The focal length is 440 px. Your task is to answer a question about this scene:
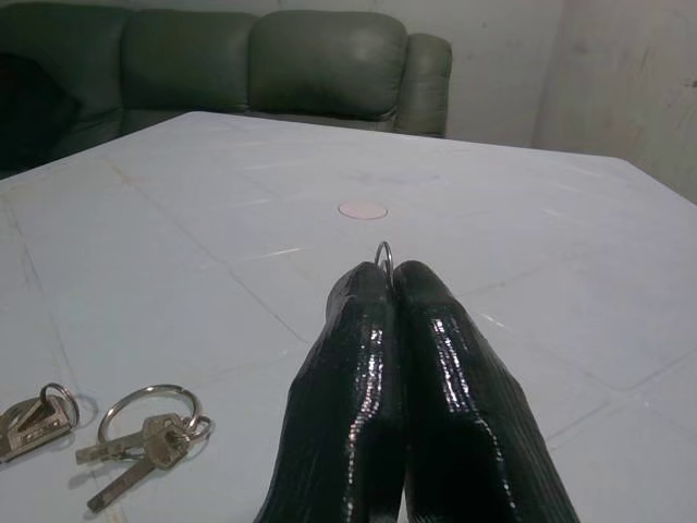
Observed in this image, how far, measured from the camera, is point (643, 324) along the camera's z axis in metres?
0.30

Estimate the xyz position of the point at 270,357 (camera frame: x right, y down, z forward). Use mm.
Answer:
(-42, 54, 242)

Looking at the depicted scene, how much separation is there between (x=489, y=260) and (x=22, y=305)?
1.093 ft

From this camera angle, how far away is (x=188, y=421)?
0.20m

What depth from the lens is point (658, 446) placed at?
206 millimetres

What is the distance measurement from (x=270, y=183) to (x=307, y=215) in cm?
10.1

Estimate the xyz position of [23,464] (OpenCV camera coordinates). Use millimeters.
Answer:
(-130, 82, 179)

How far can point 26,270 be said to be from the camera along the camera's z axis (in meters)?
0.31

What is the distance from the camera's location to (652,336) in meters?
0.28

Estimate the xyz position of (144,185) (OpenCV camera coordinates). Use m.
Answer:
(-0.219, -0.079, 0.476)

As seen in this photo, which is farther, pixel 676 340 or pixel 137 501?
pixel 676 340

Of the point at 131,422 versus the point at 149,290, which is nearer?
the point at 131,422

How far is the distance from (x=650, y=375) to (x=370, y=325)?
0.832 ft

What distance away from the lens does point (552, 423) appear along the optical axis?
0.21 metres

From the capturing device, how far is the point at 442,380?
0.06m

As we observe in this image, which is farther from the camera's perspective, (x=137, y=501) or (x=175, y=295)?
(x=175, y=295)

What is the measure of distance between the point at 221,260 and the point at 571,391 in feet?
0.82

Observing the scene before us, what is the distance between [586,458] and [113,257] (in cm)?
32.8

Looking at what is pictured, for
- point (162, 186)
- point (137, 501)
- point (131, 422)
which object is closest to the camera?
point (137, 501)

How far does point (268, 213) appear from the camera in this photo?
0.43 m

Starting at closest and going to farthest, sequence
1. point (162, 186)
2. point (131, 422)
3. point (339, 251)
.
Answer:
point (131, 422) < point (339, 251) < point (162, 186)

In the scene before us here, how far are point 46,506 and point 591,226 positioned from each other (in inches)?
18.89

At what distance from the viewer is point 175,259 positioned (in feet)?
1.10
